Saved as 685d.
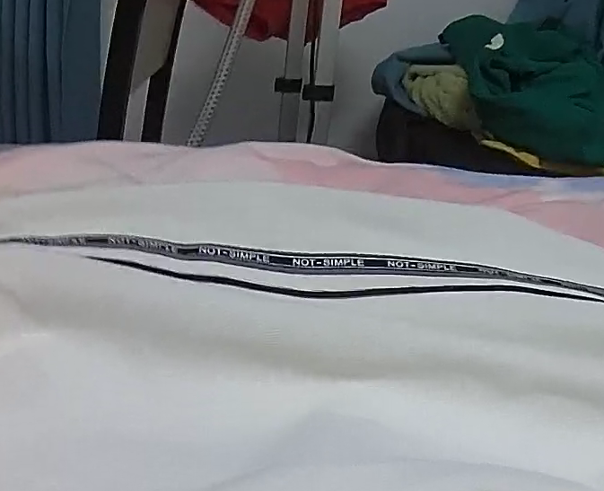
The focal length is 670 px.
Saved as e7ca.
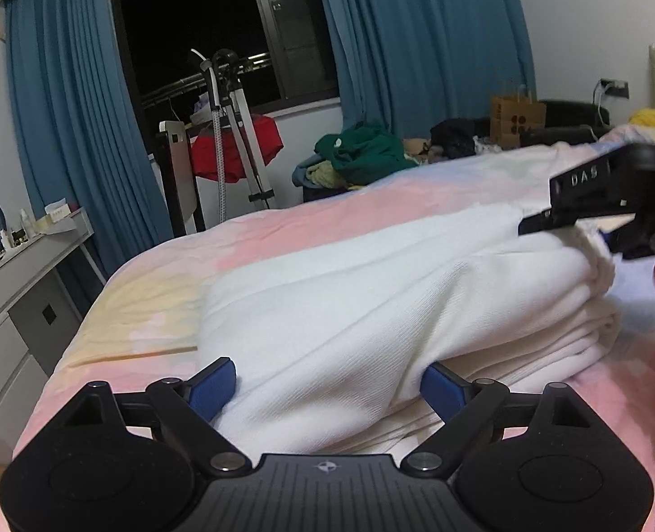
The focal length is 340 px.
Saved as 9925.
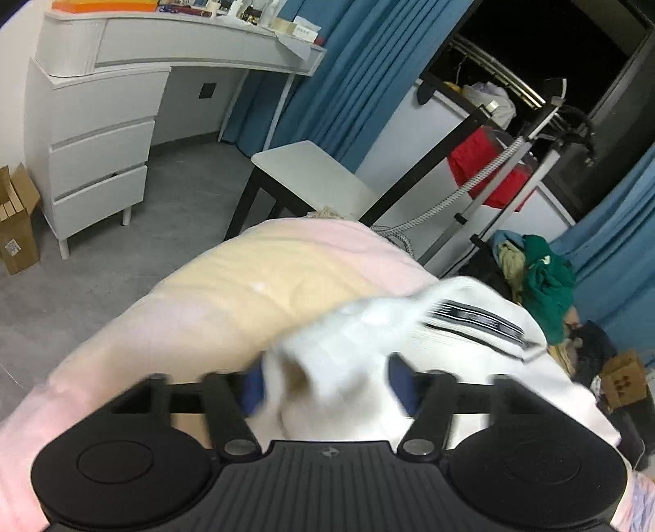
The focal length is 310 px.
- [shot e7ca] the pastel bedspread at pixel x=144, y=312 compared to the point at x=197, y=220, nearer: The pastel bedspread at pixel x=144, y=312.
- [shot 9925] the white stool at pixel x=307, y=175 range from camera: 39.3 inches.
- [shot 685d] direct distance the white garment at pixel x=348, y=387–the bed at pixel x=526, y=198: 11.4 inches.
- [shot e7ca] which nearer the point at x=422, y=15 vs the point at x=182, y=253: The point at x=182, y=253.
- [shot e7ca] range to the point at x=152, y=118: 68.3 inches.
